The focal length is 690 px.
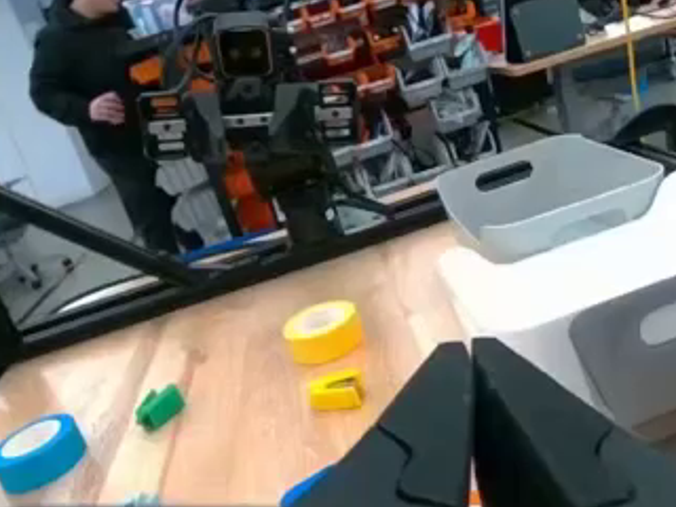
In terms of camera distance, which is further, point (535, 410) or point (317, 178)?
point (317, 178)

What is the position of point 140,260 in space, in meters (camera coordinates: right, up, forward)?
(-0.212, -0.008, 0.760)

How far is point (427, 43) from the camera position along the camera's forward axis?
2.281 m

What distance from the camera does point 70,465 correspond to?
51.9 cm

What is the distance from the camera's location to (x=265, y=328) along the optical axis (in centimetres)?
64.9

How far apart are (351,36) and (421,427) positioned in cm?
240.2

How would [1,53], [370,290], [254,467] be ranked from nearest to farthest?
1. [254,467]
2. [370,290]
3. [1,53]

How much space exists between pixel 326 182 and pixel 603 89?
343.9 cm

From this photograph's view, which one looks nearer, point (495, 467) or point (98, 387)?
point (495, 467)

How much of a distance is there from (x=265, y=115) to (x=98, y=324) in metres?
0.336

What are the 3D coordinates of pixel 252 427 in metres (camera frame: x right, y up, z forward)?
(-0.059, -0.122, 0.487)

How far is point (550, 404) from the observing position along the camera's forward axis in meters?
0.078

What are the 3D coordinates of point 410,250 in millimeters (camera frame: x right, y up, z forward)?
(78, 3, 717)

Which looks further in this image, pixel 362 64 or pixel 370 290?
pixel 362 64

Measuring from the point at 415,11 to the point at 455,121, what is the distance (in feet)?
1.308

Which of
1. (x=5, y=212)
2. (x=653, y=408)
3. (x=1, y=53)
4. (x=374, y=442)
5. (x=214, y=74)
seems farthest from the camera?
(x=1, y=53)

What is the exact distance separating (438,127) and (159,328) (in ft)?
6.056

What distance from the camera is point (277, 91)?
0.571 meters

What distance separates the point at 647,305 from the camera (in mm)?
321

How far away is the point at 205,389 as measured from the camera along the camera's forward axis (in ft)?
1.868

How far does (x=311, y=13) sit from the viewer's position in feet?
7.543

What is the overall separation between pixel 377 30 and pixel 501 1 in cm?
43.0

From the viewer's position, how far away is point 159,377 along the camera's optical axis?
2.049 ft
